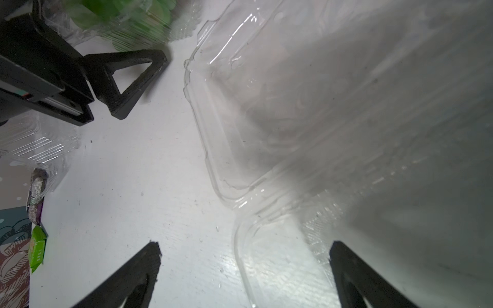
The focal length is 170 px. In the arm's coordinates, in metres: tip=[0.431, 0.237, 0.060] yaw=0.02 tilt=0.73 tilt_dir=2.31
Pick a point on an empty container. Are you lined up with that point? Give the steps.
Empty container: pixel (267, 111)
Spot straight below the gripper: (274, 226)
Error right in the image ≈ -0.005 m
Error up in the image ≈ 0.083 m
Image right, in the arm's axes = (cos(yaw), sin(yaw)) = (cos(0.02), sin(0.02)) = (1.000, 0.020)
Image up, in the arm's axes = (-sin(yaw), cos(yaw)) = (-0.020, 1.000)
Move = error right * image right + error up * image up = -0.005 * (1.000, 0.020) + 0.083 * (-0.020, 1.000) = (-0.007, 0.083) m
New position = tip + move = (0.431, 0.237) + (-0.007, 0.083) = (0.424, 0.320) m
Distance to move = sqrt((-0.007)^2 + 0.083^2) = 0.083 m
Lined up (within 0.02 m)? 0.083 >= 0.02, so no
